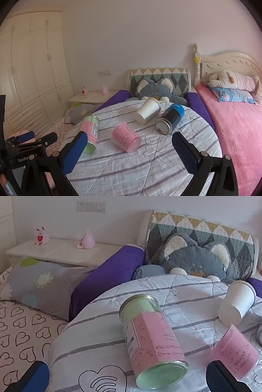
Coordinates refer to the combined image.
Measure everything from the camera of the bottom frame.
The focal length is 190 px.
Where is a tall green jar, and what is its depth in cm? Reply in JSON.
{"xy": [153, 341], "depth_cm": 22.1}
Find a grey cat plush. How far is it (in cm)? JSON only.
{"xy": [195, 259], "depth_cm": 90.5}
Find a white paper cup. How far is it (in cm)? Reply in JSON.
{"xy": [237, 302], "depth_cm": 32.7}
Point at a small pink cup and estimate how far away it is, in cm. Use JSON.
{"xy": [237, 351], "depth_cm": 22.5}
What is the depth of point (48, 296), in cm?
97.6
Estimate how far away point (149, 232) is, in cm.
106.6
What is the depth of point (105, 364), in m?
0.256
